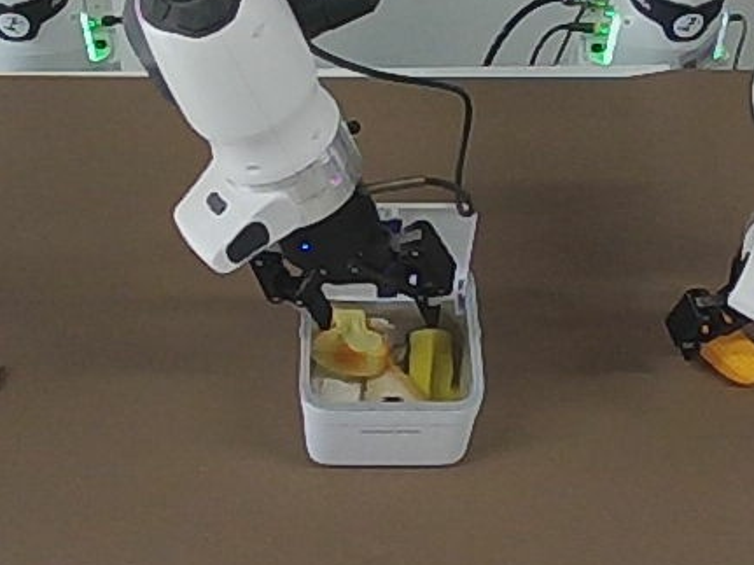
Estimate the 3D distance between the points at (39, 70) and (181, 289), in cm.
44.8
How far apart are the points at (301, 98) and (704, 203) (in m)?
0.631
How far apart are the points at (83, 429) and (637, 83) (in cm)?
73.3
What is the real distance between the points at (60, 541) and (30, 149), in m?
0.460
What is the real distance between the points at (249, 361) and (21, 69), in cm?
56.6
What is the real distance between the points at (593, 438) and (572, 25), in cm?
69.0
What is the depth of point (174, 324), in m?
1.039
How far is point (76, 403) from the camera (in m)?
0.989
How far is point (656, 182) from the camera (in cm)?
116.3
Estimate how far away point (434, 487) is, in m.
0.944
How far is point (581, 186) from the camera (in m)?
1.155
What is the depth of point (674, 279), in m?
1.083
